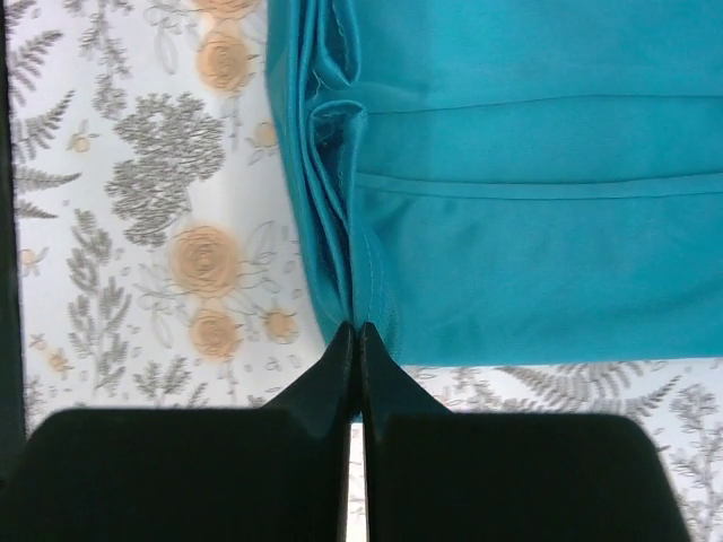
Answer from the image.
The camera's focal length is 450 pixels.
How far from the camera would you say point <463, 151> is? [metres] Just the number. 0.226
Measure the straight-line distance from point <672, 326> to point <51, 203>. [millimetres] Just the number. 346
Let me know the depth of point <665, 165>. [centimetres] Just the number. 22.1
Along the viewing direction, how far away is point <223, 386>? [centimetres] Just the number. 25.9
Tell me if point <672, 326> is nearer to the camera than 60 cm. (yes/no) yes
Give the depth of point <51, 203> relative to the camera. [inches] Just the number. 9.6
